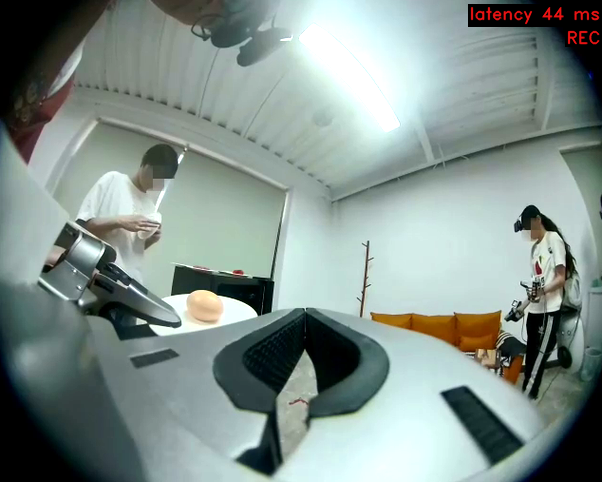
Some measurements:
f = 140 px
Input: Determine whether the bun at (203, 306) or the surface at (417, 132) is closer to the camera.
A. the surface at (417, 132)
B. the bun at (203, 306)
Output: B
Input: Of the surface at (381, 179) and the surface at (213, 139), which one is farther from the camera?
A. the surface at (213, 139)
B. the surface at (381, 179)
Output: B
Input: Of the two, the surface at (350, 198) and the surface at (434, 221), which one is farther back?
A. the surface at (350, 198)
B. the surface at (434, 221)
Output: A
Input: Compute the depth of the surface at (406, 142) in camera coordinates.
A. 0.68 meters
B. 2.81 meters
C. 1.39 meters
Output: C
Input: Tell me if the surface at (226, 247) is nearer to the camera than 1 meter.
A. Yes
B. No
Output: B
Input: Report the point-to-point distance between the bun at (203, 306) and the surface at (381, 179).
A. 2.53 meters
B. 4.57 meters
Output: A
